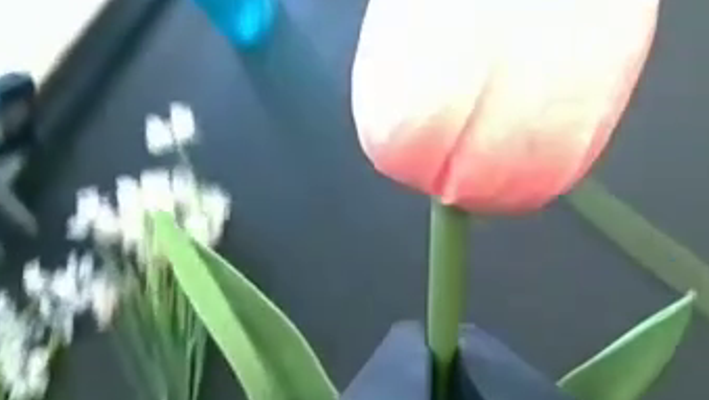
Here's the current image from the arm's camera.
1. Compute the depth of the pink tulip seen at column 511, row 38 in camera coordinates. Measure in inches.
Roughly 3 in.
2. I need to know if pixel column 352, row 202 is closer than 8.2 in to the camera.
Nope
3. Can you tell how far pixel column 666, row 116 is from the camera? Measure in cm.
I'd estimate 35 cm.
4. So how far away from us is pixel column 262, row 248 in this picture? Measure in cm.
The camera is 43 cm from pixel column 262, row 248.
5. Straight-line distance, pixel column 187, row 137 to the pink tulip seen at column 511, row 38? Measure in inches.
Looks like 19 in.
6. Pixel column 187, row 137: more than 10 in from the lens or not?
Yep
